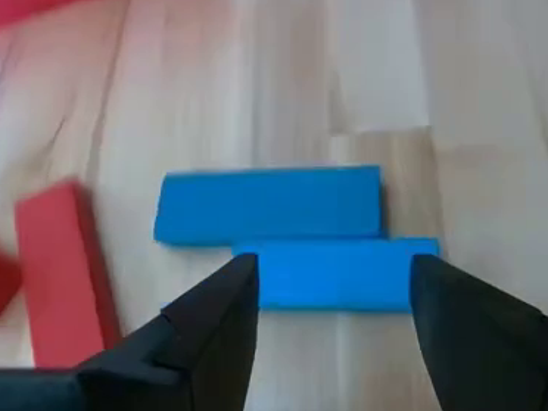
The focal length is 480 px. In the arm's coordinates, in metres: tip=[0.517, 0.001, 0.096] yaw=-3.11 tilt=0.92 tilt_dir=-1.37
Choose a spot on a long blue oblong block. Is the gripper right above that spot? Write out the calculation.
Long blue oblong block: at (346, 276)
Spot straight below the gripper: (368, 354)
Offset right in the picture ≈ -0.004 m
Offset up in the picture ≈ 0.023 m
Picture right, in the arm's axes = (cos(yaw), sin(yaw)) = (cos(-3.11), sin(-3.11)) = (-1.000, -0.032)
Picture up, in the arm's axes = (-sin(yaw), cos(yaw)) = (0.032, -1.000)
Move = offset right · picture right + offset up · picture up = -0.004 · (-1.000, -0.032) + 0.023 · (0.032, -1.000) = (0.005, -0.023) m
Goal = tip + move = (0.517, 0.001) + (0.005, -0.023) = (0.522, -0.022) m
Length of the move = √(0.005² + (-0.023)²) = 0.024 m
Lined up (within 0.02 m)? 0.024 ≥ 0.02, so no
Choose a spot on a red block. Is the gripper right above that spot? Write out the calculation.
Red block: at (69, 301)
Spot straight below the gripper: (368, 354)
Offset right in the picture ≈ -0.112 m
Offset up in the picture ≈ 0.021 m
Picture right, in the arm's axes = (cos(yaw), sin(yaw)) = (cos(-3.11), sin(-3.11)) = (-1.000, -0.032)
Picture up, in the arm's axes = (-sin(yaw), cos(yaw)) = (0.032, -1.000)
Move = offset right · picture right + offset up · picture up = -0.112 · (-1.000, -0.032) + 0.021 · (0.032, -1.000) = (0.113, -0.017) m
Goal = tip + move = (0.517, 0.001) + (0.113, -0.017) = (0.630, -0.016) m
Length of the move = √(0.113² + (-0.017)²) = 0.114 m
Lined up (within 0.02 m)? 0.114 ≥ 0.02, so no
